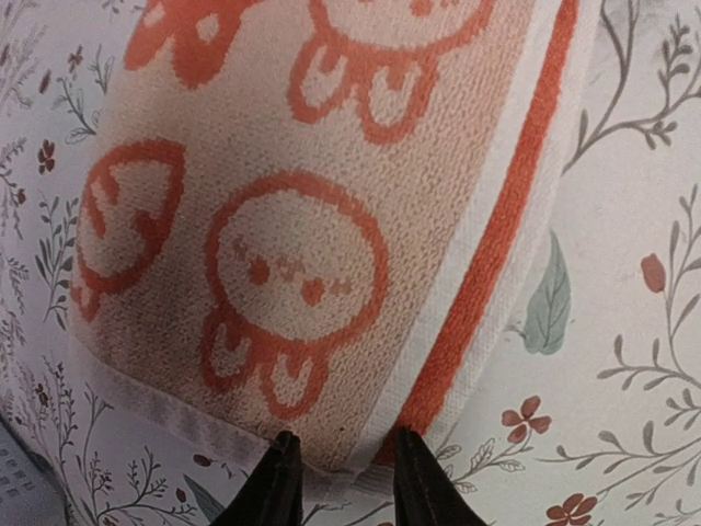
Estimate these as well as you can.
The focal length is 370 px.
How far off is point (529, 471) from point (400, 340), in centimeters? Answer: Roughly 6.1 centimeters
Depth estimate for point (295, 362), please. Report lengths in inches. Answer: Roughly 3.8 inches
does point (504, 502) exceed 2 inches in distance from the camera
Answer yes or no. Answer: Yes
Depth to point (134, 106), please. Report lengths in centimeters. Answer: Roughly 9.0 centimeters
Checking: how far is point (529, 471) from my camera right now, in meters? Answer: Roughly 0.091 meters
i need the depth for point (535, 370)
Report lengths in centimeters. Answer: Roughly 8.9 centimeters
